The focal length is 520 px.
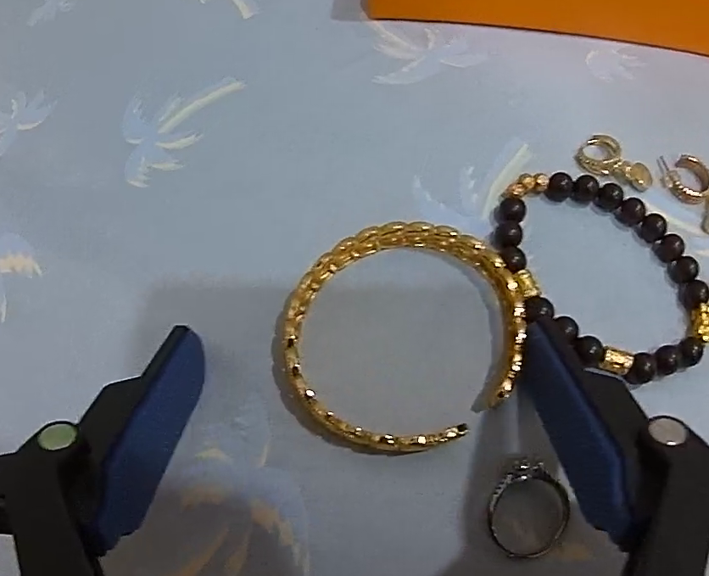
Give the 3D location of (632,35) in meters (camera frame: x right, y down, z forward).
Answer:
(0.115, -0.098, 0.172)

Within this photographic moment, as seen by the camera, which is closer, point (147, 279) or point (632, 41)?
point (147, 279)

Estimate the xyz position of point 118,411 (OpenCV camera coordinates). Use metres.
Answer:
(-0.041, 0.023, 0.084)

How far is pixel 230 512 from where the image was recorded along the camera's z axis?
10.9cm

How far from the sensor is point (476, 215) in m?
0.142

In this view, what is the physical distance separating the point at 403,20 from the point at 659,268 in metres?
0.133

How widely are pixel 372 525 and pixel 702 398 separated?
0.293 feet

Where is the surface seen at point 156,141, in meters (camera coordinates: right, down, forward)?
(-0.066, -0.047, 0.159)

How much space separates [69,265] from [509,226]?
0.126 m

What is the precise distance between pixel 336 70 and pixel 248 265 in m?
0.081

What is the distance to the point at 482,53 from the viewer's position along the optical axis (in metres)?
0.174

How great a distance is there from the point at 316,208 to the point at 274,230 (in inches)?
0.54

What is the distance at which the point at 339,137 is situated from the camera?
157 mm

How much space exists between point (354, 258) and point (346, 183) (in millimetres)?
26

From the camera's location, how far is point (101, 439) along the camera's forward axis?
0.078m

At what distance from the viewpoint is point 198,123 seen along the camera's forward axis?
0.162 metres

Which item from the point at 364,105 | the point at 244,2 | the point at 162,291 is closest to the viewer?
the point at 162,291

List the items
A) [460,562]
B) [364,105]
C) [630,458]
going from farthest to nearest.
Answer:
[364,105]
[460,562]
[630,458]

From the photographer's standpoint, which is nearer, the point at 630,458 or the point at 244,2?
the point at 630,458

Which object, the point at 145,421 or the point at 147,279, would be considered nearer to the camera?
the point at 145,421

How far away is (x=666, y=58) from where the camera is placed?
173mm

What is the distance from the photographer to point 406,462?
0.373 ft

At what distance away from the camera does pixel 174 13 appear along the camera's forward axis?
0.637ft
